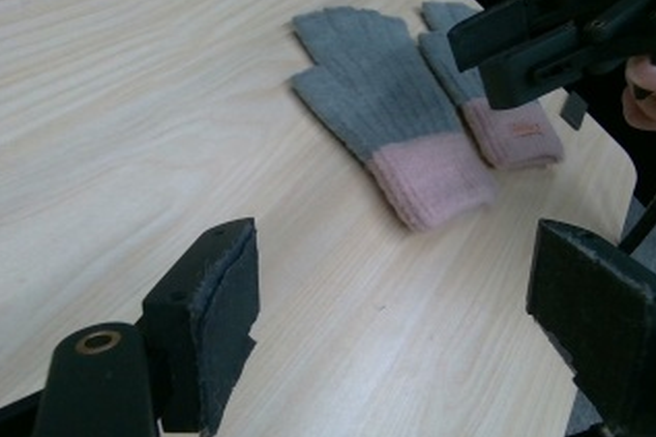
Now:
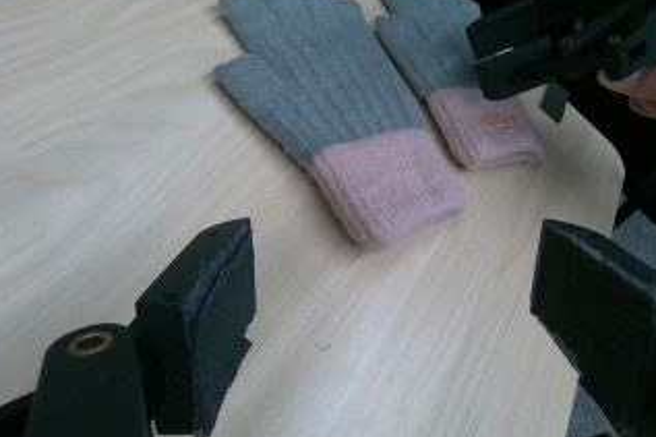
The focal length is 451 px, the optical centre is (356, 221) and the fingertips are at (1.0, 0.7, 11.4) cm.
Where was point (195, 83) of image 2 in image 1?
[276, 89]
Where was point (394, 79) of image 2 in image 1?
[435, 89]
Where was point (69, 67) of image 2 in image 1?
[180, 75]
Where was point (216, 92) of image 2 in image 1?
[292, 97]
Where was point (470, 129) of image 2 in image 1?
[500, 134]
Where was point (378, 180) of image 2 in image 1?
[424, 174]
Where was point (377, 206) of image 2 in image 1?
[424, 195]
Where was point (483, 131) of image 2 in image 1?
[510, 136]
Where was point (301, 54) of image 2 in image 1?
[359, 66]
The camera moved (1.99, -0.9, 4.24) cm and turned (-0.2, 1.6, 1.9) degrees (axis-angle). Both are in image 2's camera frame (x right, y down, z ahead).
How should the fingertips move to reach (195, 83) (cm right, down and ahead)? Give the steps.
Match in image 1: (276, 89)
Lens distortion: small
With the camera's turn undone = (276, 89) rotated by (0.2, -1.6, -1.9) degrees = (258, 90)
Parallax in x = 258 - 195 = 63 px
Pixels from centre = 258 - 356 = -98 px
Depth = (focal length * move right - pixels from centre * move ahead) / parallax = (451 * 1.99 - (-98) * 4.24) / 63 = (897.49 - (-415.52)) / 63 = 1313.01 / 63 = 20.8 cm
Right of the camera = (x - centre x) * depth / focal length = (195 - 356) * 20.8 / 451 = -7.4 cm
Down from the camera = (y - centre y) * depth / focal length = (83 - 221) * 20.8 / 451 = -6.4 cm
Offset = (right, down, depth) - fingertips = (-7.4, -6.4, 20.8) - (1.0, 0.7, 11.4) = (-8.4, -7.1, 9.4) cm
Between the fingers? no
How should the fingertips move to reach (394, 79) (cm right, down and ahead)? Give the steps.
Match in image 1: (435, 89)
Lens distortion: small
With the camera's turn undone = (435, 89) rotated by (0.2, -1.6, -1.9) degrees = (418, 86)
Parallax in x = 418 - 394 = 24 px
Pixels from centre = 418 - 356 = 62 px
Depth = (focal length * move right - pixels from centre * move ahead) / parallax = (451 * 1.99 - 62 * 4.24) / 24 = (897.49 - 262.88) / 24 = 634.61 / 24 = 26.4 cm
Right of the camera = (x - centre x) * depth / focal length = (394 - 356) * 26.4 / 451 = 2.2 cm
Down from the camera = (y - centre y) * depth / focal length = (79 - 221) * 26.4 / 451 = -8.3 cm
Offset = (right, down, depth) - fingertips = (2.2, -8.3, 26.4) - (1.0, 0.7, 11.4) = (1.2, -9.0, 15.0) cm
Between the fingers? no
